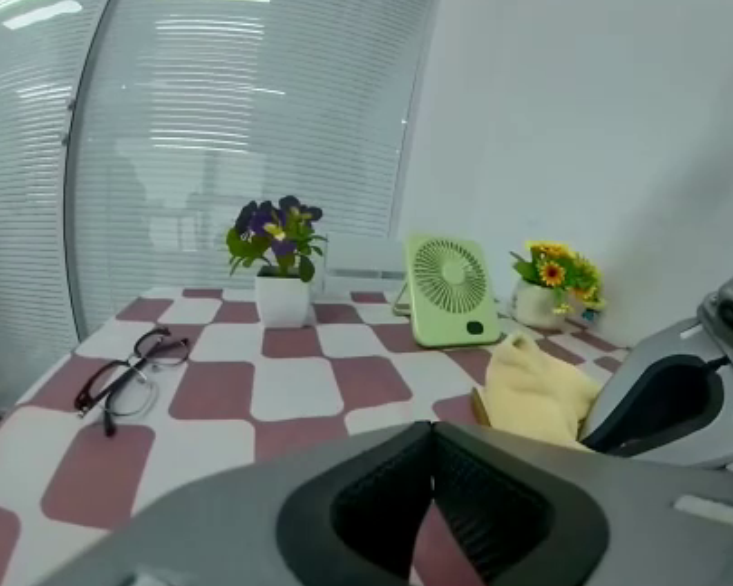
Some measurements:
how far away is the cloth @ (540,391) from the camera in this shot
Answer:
~13.8 cm
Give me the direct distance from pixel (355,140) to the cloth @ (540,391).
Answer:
~84.2 cm
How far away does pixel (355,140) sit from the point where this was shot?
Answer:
~77.9 cm
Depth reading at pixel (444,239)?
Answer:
~38.5 cm
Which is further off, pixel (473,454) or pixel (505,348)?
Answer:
pixel (505,348)
